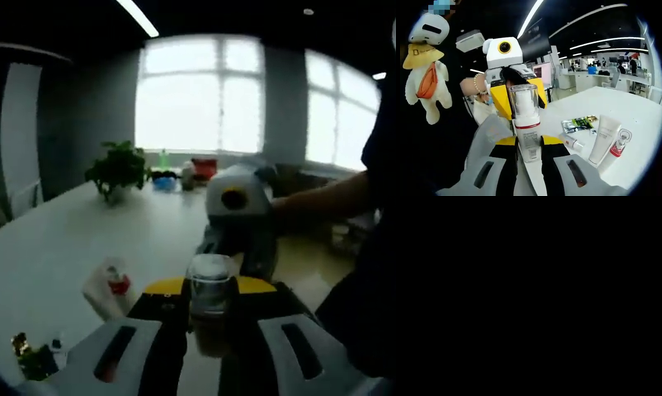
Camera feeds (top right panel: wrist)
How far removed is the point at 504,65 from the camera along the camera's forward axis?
17.0cm

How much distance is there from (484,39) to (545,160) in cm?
307.8

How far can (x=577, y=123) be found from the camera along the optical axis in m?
0.401

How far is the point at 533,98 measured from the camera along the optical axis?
88mm

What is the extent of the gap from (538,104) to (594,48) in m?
6.224

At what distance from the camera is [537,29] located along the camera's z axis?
0.594 meters

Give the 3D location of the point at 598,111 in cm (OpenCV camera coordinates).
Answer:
(46.4, 8.5, 44.2)

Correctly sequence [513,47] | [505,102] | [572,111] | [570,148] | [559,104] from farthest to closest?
[559,104], [572,111], [570,148], [513,47], [505,102]

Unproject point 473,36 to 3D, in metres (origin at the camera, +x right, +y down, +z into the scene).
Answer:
(-1.587, -1.790, 1.596)

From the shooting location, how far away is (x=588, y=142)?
26.7 centimetres

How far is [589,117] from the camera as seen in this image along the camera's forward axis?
422mm

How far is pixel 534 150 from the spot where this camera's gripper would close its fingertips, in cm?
3.1

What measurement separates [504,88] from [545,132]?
14.86 inches

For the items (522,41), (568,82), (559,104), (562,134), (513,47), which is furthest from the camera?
(568,82)

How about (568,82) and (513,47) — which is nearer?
(513,47)

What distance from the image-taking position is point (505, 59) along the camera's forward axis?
0.538 ft

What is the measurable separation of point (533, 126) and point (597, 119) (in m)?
0.483

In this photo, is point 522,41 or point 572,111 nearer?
point 572,111

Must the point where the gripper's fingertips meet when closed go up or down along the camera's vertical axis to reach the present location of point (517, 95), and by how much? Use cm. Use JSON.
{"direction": "up", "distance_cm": 5.9}

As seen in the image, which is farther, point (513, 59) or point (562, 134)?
point (562, 134)

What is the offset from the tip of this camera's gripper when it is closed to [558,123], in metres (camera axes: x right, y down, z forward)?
(0.152, 0.087, 0.336)

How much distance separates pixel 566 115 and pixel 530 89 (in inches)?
20.25

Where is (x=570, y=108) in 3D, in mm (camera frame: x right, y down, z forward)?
(307, 75, 591)

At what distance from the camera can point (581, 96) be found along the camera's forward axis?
755 millimetres

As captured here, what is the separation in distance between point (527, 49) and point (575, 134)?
88.5 centimetres

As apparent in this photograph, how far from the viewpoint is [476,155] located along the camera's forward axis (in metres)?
0.178

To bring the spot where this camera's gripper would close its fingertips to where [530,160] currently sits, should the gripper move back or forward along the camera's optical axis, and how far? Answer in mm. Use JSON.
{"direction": "back", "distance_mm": 25}
